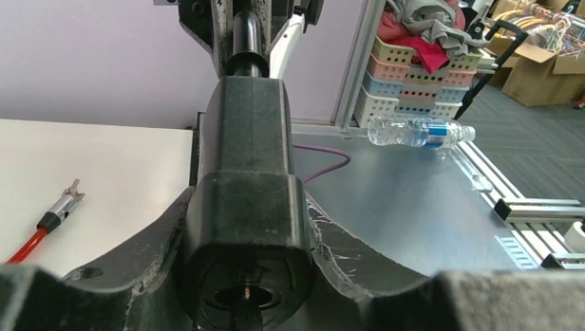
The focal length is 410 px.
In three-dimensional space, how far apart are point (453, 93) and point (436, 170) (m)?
Roughly 0.168 m.
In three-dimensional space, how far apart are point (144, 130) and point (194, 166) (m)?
Roughly 0.145 m.
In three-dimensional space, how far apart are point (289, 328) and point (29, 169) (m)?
Roughly 0.466 m.
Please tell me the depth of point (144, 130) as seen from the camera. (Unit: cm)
Approximately 75.3 cm.
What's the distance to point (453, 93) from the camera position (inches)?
It's about 33.6 in away.
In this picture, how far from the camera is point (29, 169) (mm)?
I'd estimate 607 mm.
